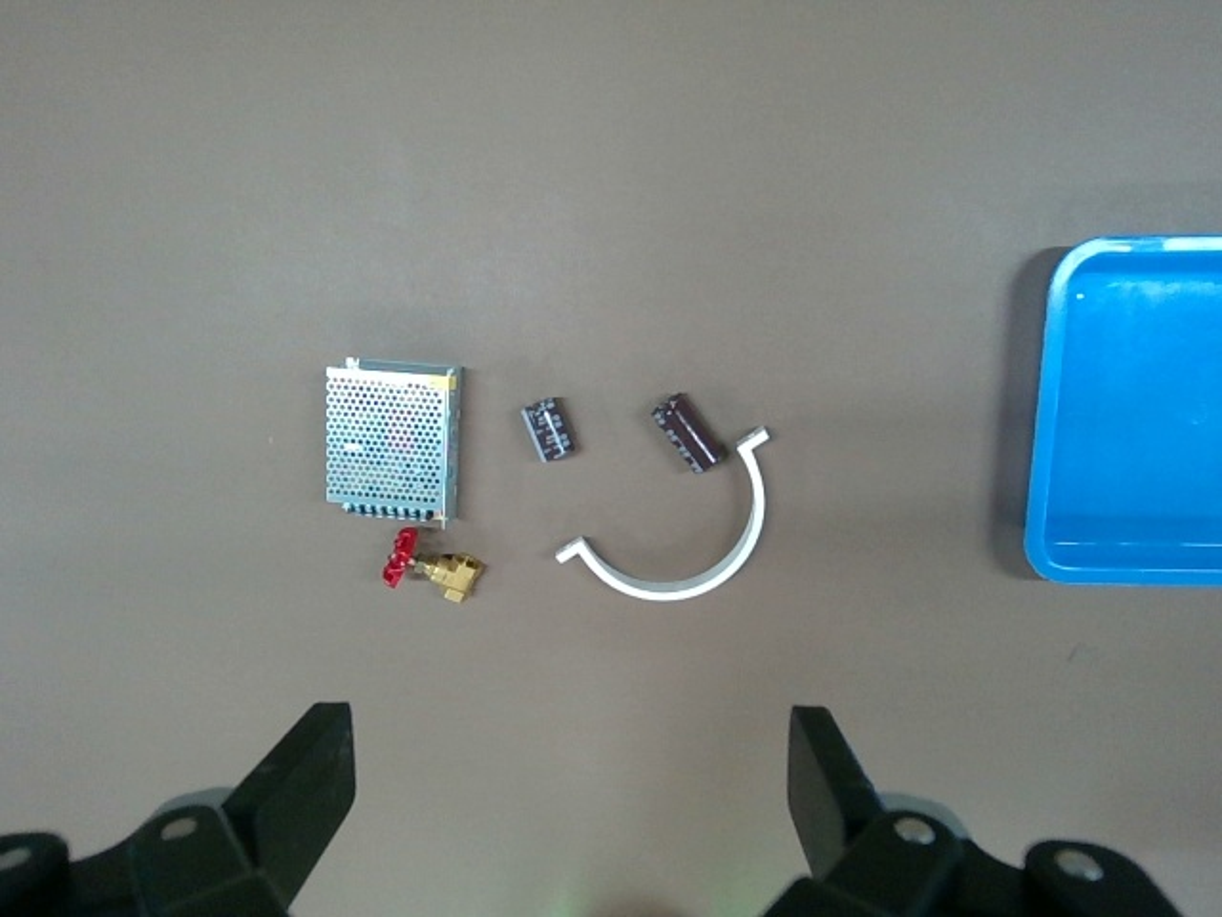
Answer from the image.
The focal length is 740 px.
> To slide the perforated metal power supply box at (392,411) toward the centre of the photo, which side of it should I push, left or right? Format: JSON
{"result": "left"}
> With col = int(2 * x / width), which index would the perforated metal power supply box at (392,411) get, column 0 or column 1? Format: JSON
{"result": "column 0"}
